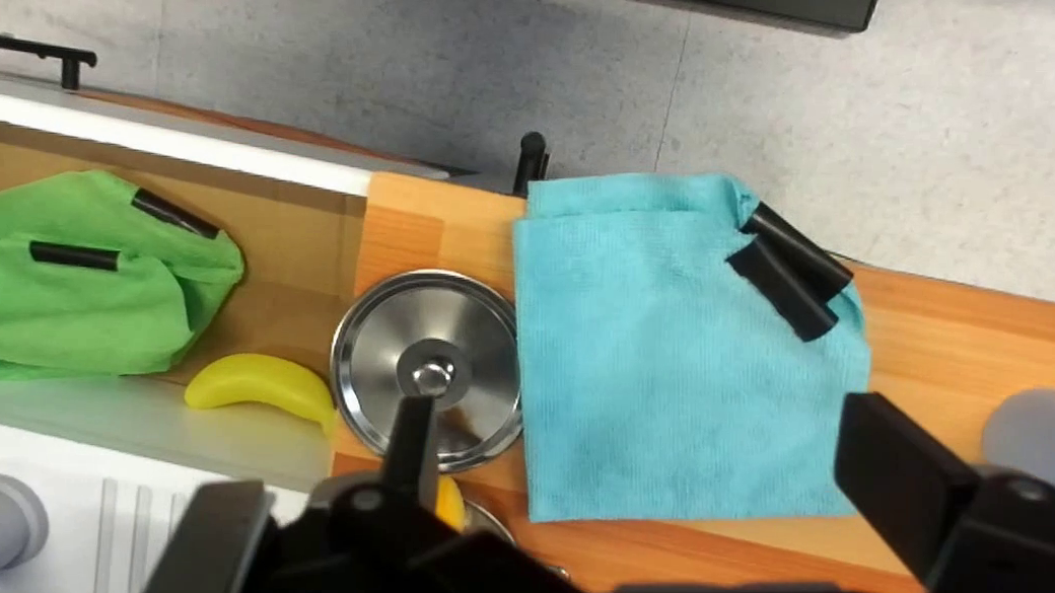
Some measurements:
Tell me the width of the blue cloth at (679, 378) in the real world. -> 15.4 centimetres
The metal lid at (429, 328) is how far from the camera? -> 35.5 centimetres
